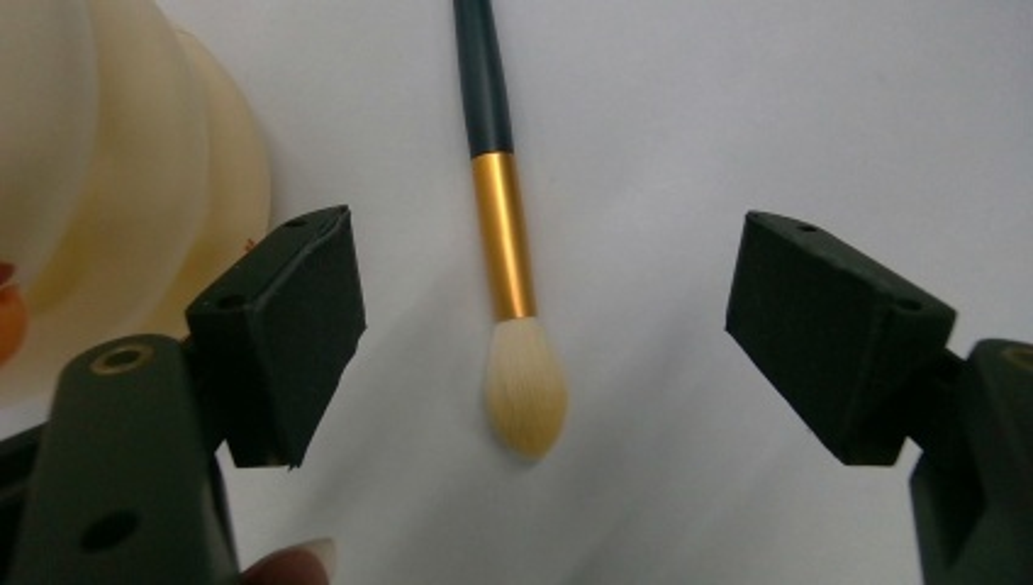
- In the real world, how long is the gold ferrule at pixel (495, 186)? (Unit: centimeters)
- 4.6 centimeters
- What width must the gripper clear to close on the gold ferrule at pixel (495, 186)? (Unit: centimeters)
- 1.2 centimeters
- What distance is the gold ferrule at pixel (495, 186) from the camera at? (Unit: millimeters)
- 148 millimeters
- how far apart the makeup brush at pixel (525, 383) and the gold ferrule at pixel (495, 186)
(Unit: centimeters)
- 5.5 centimeters
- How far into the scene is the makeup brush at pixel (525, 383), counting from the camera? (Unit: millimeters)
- 136 millimeters
